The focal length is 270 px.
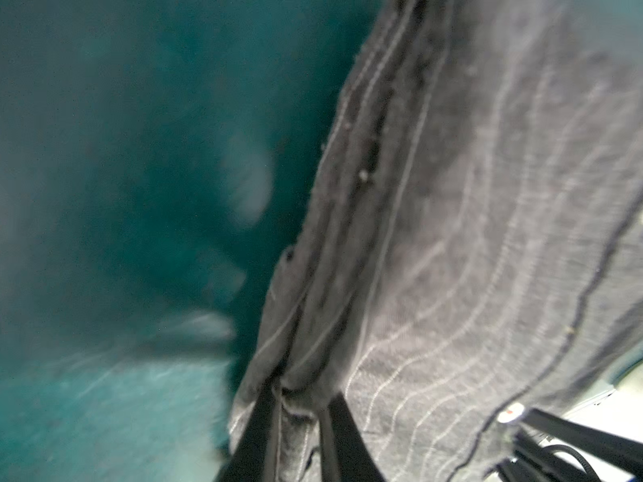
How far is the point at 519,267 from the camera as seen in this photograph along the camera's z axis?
88 millimetres

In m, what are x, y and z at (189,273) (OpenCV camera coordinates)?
(-0.034, 0.008, 0.068)

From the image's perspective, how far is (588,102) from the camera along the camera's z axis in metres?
0.065

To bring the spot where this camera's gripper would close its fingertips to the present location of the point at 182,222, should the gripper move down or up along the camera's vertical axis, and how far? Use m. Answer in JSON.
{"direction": "up", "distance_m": 0.053}

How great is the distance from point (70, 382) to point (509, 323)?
0.464 ft

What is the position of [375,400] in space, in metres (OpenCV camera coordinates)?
(0.023, 0.064, 0.119)

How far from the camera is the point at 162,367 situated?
80 millimetres

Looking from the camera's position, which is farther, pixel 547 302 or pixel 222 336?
pixel 547 302

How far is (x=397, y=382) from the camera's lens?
11.5 cm

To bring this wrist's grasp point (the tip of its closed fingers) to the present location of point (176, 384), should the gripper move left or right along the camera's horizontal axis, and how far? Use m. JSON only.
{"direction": "left", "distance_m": 0.040}

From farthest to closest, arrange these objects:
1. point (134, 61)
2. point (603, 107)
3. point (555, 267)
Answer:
point (555, 267)
point (603, 107)
point (134, 61)

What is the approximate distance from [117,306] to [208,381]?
0.043m

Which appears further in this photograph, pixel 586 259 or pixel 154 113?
pixel 586 259

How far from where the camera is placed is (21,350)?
5.9cm

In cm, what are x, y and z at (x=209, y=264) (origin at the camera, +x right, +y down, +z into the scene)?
(-3.0, 0.6, 6.9)

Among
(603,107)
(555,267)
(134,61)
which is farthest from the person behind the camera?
(555,267)

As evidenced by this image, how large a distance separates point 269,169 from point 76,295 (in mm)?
52

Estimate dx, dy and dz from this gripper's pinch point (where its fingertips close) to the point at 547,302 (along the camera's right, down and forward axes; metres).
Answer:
(0.091, -0.028, 0.012)

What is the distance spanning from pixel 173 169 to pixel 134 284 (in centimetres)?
3.0

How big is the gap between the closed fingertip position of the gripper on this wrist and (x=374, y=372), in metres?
0.033

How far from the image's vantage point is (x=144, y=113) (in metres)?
0.046

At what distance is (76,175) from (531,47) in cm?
8.9

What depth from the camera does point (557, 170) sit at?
7.1 cm

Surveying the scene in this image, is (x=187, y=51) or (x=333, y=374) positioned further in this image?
(x=333, y=374)

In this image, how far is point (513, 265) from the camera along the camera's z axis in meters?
0.086

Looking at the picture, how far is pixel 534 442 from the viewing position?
0.158 metres
